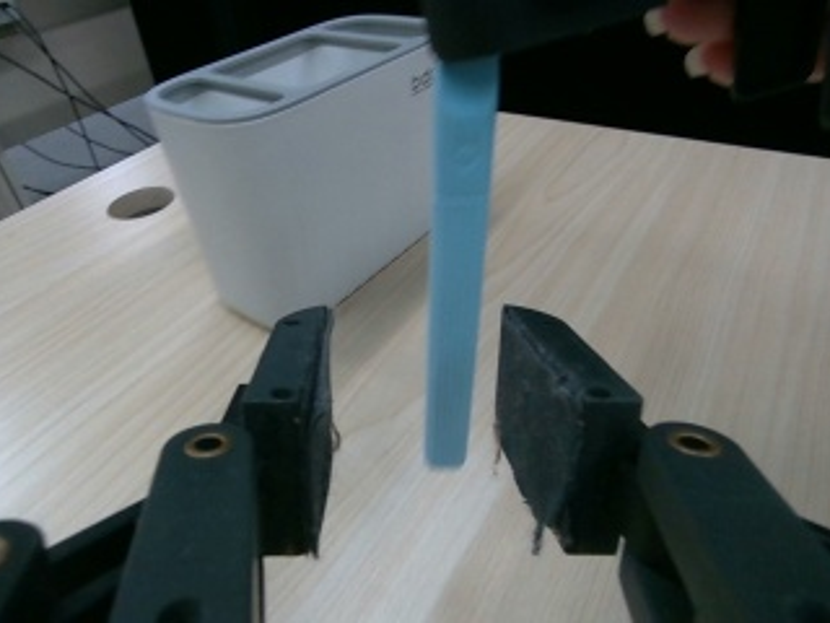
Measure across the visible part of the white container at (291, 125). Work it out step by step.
Physical size ≈ 13.1 cm
Opposite edges: (277, 43), (365, 281)
Size in the image = √((365 − 277)² + (281 − 43)²) = 254 px
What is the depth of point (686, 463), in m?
0.063
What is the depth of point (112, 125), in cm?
191.6
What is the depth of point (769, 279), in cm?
28.9
